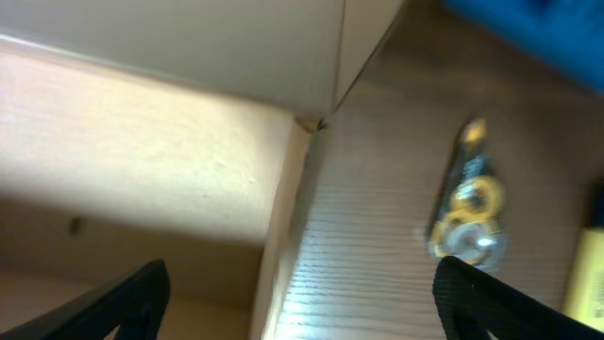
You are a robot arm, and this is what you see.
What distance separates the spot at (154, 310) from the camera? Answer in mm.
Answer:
88 mm, roughly.
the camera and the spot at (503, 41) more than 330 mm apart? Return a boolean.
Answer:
false
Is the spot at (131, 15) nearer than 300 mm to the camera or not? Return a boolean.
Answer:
true
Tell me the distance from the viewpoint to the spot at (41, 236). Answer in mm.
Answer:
It's about 189 mm away.
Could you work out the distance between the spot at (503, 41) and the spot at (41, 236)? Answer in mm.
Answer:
Close to 310 mm.
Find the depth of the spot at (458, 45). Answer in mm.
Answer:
I'd estimate 185 mm.
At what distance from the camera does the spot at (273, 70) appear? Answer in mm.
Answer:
I'd say 180 mm.
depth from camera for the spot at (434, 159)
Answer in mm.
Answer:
197 mm from the camera.
